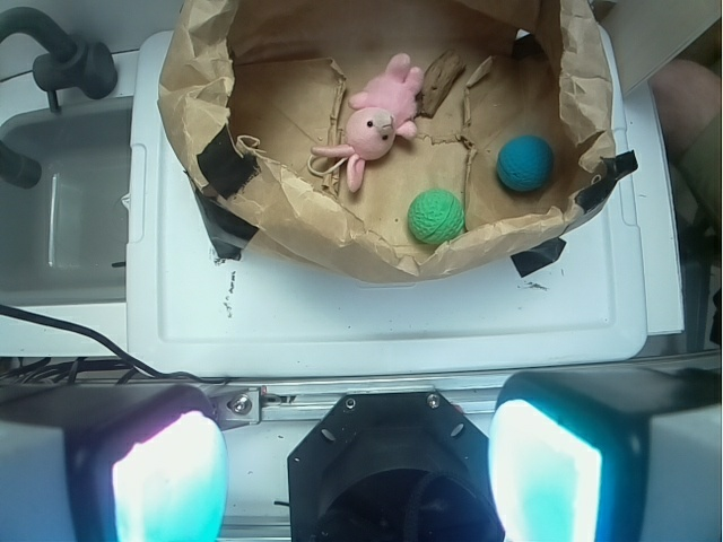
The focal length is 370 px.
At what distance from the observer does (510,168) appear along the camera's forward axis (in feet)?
0.884

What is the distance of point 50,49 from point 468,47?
343 mm

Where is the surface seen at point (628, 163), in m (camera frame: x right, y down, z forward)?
(0.140, -0.056, 0.172)

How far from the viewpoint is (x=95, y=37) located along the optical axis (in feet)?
0.994

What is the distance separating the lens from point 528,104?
29.1cm

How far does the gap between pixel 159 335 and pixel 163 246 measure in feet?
0.234

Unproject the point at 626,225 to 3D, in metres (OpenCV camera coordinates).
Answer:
(0.232, -0.042, 0.291)

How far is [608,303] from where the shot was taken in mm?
286

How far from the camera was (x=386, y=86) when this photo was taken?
0.274 m

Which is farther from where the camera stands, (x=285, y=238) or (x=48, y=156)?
(x=48, y=156)

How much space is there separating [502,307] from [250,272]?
7.83 inches

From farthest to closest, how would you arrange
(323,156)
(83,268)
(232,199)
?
(83,268) → (323,156) → (232,199)

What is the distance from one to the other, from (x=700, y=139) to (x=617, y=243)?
236 mm

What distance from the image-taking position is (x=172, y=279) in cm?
29.5

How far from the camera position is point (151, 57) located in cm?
31.1

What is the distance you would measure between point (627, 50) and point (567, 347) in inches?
9.77

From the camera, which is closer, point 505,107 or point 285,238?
point 285,238

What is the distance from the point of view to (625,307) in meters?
0.285

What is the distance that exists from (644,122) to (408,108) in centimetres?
21.2

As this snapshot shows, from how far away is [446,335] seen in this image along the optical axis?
11.26 inches

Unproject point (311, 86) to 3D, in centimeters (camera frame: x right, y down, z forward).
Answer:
(-2.6, -15.6, 30.0)

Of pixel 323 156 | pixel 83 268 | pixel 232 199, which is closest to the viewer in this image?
pixel 232 199

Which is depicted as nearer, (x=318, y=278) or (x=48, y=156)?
(x=318, y=278)
